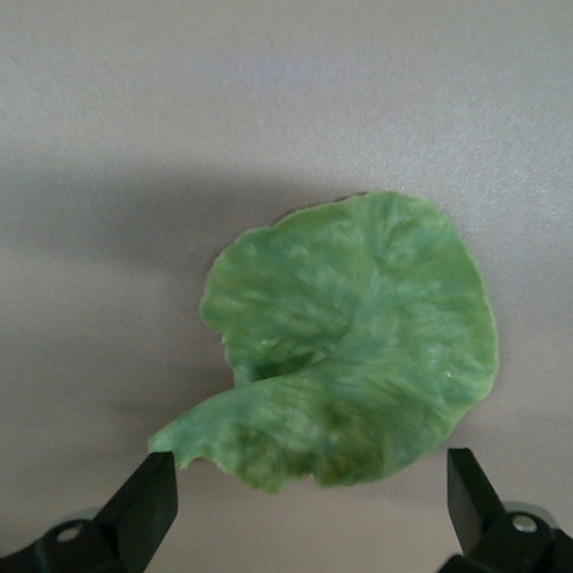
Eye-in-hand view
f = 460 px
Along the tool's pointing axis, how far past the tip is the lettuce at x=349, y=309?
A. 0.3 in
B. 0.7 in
B. 0.7 in
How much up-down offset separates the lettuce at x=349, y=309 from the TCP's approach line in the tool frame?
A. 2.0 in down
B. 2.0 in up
B. 2.0 in up
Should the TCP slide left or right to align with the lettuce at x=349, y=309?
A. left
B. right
B. right
